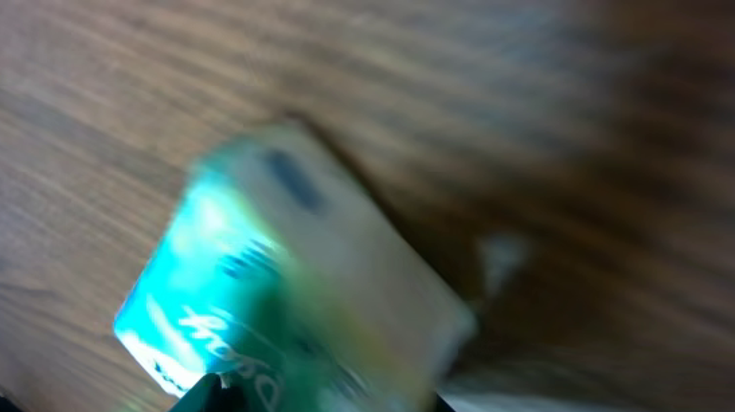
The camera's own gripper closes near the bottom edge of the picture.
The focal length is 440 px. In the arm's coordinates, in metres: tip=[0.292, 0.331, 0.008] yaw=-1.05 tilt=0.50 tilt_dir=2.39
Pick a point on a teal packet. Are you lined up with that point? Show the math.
Teal packet: pixel (289, 299)
Spot straight below the gripper: (324, 399)
Error right in the picture ~ -0.004 m
Error up in the picture ~ 0.031 m
Picture right, in the arm's axes = (cos(yaw), sin(yaw)) = (cos(-1.05), sin(-1.05)) = (0.498, -0.867)
Picture up, in the arm's axes = (-sin(yaw), cos(yaw)) = (0.867, 0.498)
Move = error right * picture right + error up * picture up = -0.004 * (0.498, -0.867) + 0.031 * (0.867, 0.498) = (0.025, 0.019) m
Goal = tip + move = (0.292, 0.331) + (0.025, 0.019) = (0.317, 0.350) m
Length of the move = sqrt(0.025**2 + 0.019**2) = 0.031 m
Lined up (within 0.02 m)? 0.031 >= 0.02, so no
